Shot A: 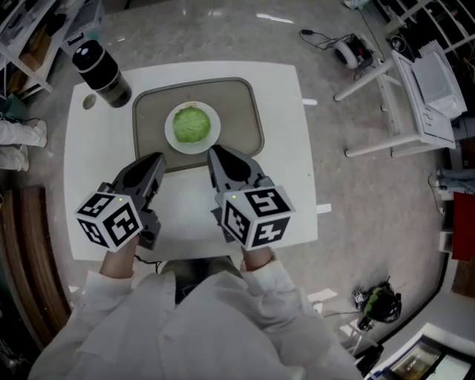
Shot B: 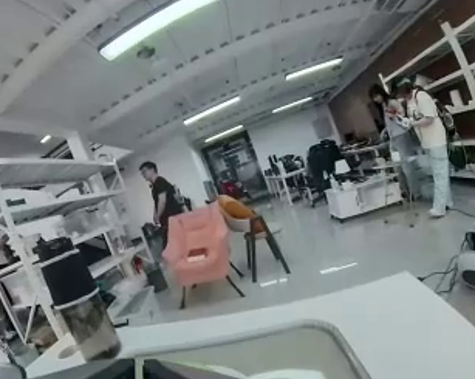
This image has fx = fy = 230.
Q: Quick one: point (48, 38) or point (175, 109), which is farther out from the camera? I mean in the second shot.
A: point (175, 109)
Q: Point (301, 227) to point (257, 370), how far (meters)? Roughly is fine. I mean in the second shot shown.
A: roughly 3.6m
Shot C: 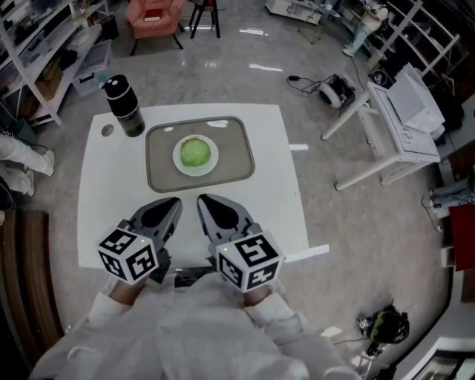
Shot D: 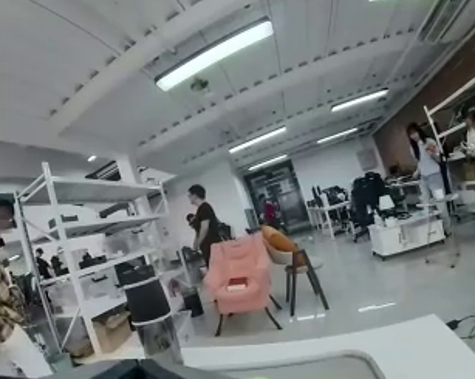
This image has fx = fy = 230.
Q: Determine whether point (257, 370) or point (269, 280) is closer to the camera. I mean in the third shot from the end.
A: point (257, 370)
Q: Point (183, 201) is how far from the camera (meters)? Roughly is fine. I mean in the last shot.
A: roughly 5.8m
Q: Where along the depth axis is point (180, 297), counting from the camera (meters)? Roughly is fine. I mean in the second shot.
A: roughly 2.3m
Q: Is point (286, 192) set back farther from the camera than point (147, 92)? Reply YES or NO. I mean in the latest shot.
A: YES
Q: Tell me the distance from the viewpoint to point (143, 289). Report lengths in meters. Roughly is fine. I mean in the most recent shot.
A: roughly 0.4m
